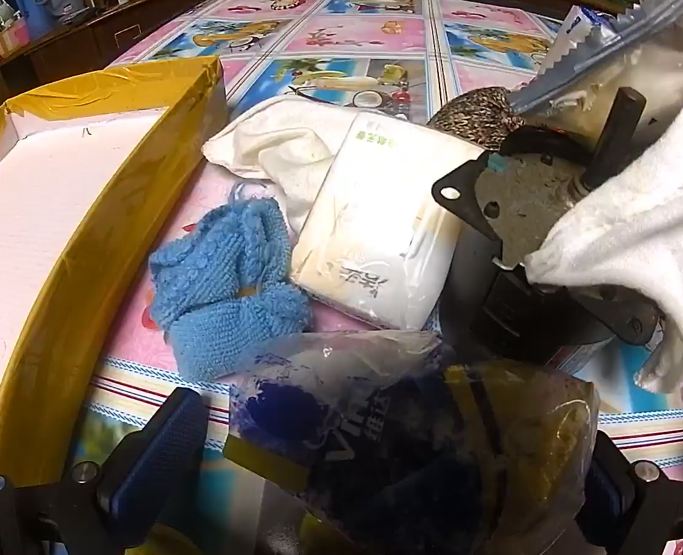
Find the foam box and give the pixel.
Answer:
(14,246)

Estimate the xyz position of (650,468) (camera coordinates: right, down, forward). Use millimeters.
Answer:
(72, 45, 58)

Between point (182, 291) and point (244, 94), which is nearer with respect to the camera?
point (182, 291)

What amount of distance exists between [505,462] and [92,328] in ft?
0.441

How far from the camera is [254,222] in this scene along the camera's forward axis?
106 millimetres

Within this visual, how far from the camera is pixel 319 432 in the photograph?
8.0 cm

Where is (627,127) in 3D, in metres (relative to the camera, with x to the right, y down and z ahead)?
(0.065, -0.035, 0.064)

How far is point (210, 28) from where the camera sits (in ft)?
1.171

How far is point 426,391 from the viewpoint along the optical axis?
7.9 centimetres

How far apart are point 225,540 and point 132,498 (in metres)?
0.038

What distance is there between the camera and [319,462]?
3.05 inches

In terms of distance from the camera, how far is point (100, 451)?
0.335ft

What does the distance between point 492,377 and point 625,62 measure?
0.084 metres

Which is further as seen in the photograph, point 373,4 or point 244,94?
point 373,4

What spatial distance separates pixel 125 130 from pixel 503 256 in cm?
24.1

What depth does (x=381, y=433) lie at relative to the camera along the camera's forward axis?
0.076 metres

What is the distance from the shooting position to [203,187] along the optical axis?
178mm

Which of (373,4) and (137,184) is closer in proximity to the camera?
(137,184)
